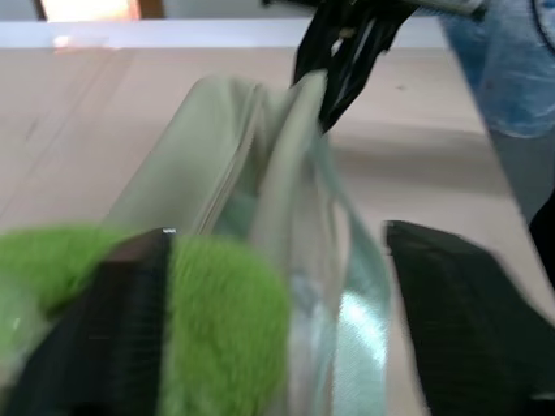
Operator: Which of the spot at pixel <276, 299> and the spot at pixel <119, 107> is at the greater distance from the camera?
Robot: spot at pixel <119, 107>
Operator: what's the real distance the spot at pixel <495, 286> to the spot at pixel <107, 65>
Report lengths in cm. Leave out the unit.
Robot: 55.1
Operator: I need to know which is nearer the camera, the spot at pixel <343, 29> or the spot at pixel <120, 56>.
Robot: spot at pixel <343, 29>
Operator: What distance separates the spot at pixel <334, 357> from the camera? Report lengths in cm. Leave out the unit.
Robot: 26.2
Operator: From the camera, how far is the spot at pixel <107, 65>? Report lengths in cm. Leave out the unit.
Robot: 55.2
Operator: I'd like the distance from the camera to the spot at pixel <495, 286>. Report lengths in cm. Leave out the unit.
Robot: 7.4
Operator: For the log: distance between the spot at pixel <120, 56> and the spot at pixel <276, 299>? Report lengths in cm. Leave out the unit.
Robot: 53.1
